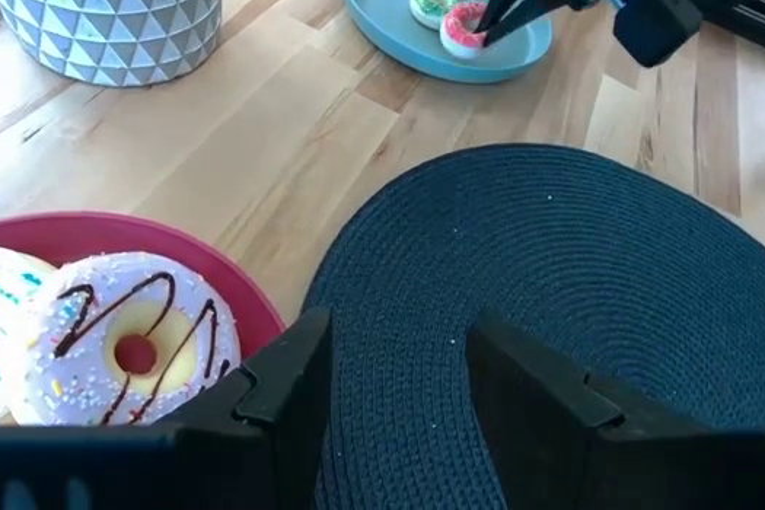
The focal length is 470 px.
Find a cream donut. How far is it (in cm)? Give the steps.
Pixel: (117, 296)
Opposite edges: (31, 341), (236, 334)
Span in pixels = √((236 − 31)² + (341 − 334)²) = 205 px
Physical span ≈ 7.2 cm
Distance from the camera = focal length × physical span / span in pixels = 470 × 7.2 / 205 = 16.5 cm
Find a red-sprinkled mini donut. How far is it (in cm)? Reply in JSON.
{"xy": [464, 42], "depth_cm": 35.8}
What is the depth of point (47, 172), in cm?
25.2
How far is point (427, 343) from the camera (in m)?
0.25
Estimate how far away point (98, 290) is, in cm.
17.1
